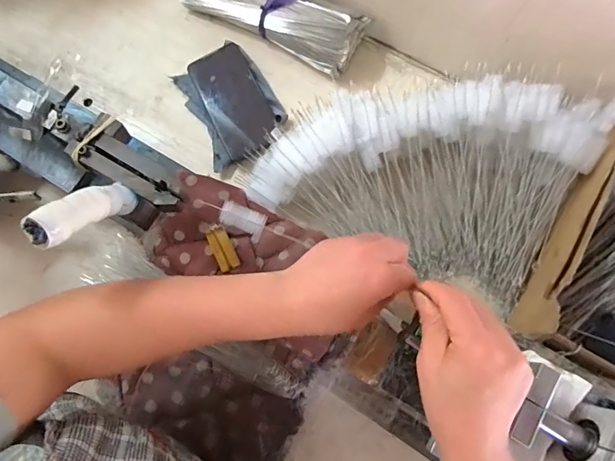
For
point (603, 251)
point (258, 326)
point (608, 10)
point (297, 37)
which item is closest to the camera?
point (258, 326)

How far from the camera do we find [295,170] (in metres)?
0.471

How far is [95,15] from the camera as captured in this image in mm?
574

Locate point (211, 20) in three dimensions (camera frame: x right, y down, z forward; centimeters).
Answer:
(-14.3, -31.1, 58.7)

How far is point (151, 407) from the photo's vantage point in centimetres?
42.9

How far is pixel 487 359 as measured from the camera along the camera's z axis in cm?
27.5

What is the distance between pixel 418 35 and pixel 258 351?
1.478ft

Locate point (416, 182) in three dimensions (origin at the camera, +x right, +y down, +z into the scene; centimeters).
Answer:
(13.3, -5.9, 51.6)

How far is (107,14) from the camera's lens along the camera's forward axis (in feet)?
1.889

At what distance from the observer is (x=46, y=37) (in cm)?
56.3

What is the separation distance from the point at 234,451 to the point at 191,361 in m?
0.107

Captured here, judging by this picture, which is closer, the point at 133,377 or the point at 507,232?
the point at 133,377

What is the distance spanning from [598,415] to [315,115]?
377mm

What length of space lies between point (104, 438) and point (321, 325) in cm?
17.8

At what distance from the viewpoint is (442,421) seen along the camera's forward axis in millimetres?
284

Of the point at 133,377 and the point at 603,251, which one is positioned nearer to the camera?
the point at 133,377

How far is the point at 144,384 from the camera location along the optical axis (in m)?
0.441

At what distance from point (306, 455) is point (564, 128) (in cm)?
46.8

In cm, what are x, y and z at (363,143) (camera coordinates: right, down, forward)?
(6.4, -10.1, 47.7)

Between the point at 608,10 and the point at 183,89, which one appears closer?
the point at 608,10

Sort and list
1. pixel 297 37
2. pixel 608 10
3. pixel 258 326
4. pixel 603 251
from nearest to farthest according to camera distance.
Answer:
pixel 258 326, pixel 608 10, pixel 603 251, pixel 297 37

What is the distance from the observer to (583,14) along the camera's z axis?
0.433m

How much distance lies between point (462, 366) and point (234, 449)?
279mm
